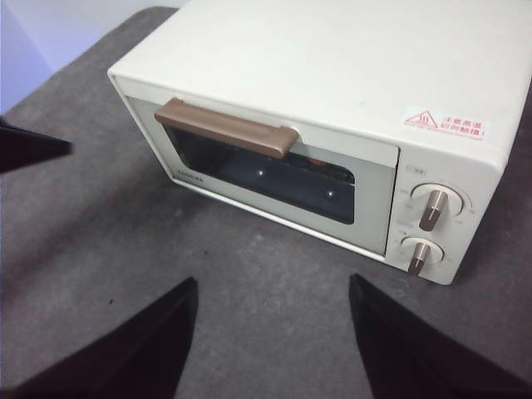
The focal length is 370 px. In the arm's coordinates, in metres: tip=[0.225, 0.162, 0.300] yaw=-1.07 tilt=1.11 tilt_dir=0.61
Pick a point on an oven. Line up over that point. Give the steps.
Oven: pixel (332, 109)
Where the gripper would land: below the picture
Offset right in the picture: about 0.032 m
Offset up in the picture: about 0.181 m
Picture right, in the arm's axes = (cos(yaw), sin(yaw)) = (cos(-1.07), sin(-1.07)) = (0.480, -0.877)
Picture up, in the arm's axes = (-sin(yaw), cos(yaw)) = (0.877, 0.480)
Move = offset right * picture right + offset up * picture up = 0.032 * (0.480, -0.877) + 0.181 * (0.877, 0.480) = (0.174, 0.059) m
Target = tip + move = (0.225, 0.162) + (0.174, 0.059) = (0.399, 0.221) m
Distance to move = sqrt(0.174^2 + 0.059^2) = 0.184 m
Lined up before moving (within 0.02 m)? 0.184 >= 0.02, so no
